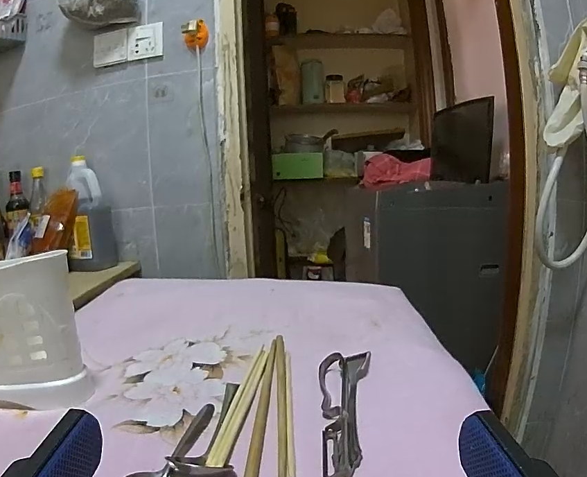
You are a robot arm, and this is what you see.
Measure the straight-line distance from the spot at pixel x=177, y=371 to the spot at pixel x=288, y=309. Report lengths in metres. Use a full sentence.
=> Going straight from the spot at pixel x=177, y=371 to the spot at pixel x=288, y=309 covers 0.208 metres.
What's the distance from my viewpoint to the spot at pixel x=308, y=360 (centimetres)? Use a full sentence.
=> Along the camera's viewing axis, the spot at pixel x=308, y=360 is 40.1 centimetres out.
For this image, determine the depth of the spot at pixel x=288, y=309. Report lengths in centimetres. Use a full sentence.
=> From where the picture was taken, the spot at pixel x=288, y=309 is about 55.6 centimetres away.
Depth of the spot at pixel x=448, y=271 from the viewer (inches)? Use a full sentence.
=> The range from the camera to the spot at pixel x=448, y=271 is 51.4 inches.
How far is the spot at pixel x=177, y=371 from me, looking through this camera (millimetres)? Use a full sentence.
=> The spot at pixel x=177, y=371 appears at a camera distance of 378 millimetres.
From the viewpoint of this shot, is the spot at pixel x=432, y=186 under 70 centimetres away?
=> No.
